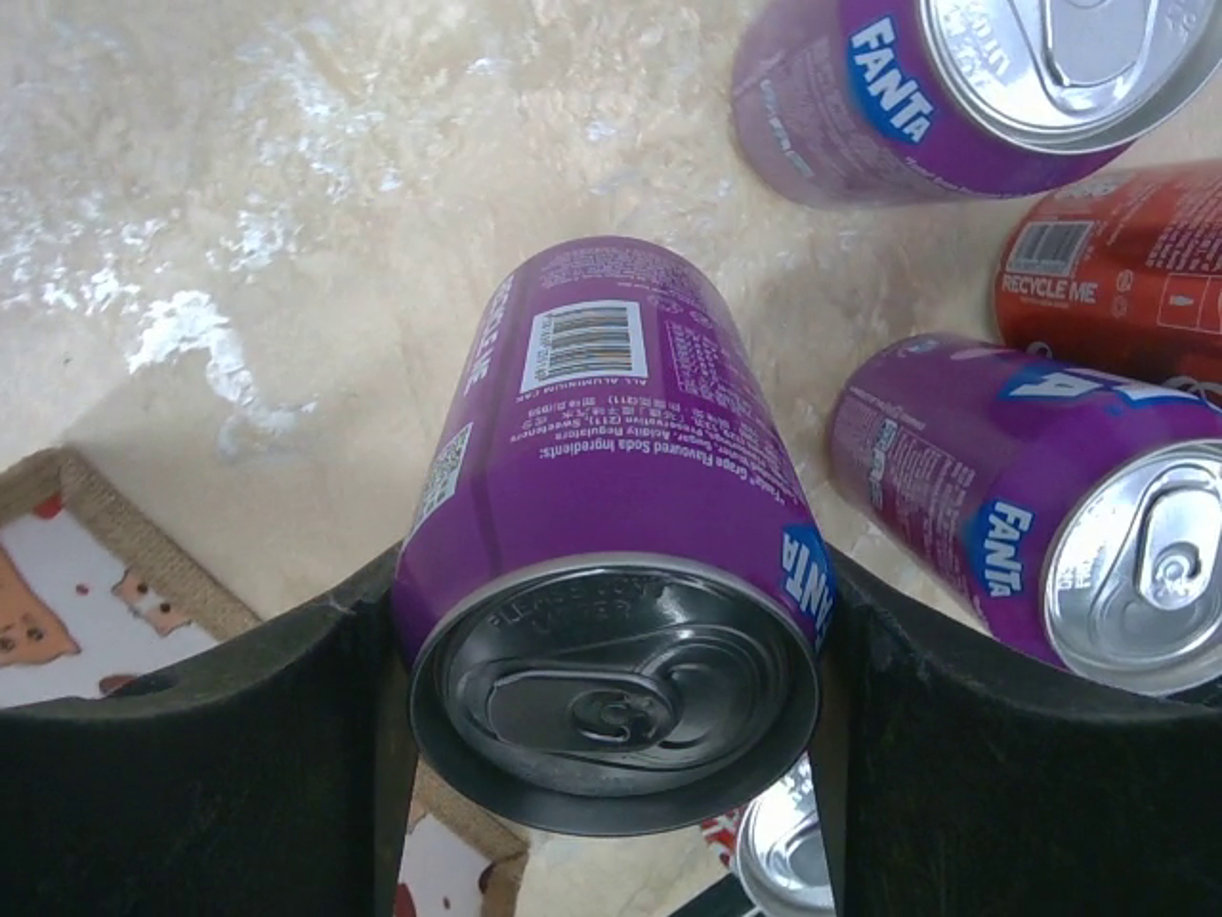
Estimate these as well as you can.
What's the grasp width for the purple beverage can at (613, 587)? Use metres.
0.061
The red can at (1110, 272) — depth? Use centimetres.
18.2
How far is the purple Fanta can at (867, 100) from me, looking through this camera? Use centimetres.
12.8
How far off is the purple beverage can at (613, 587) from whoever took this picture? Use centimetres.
9.2
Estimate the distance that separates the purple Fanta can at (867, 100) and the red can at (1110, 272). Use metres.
0.096
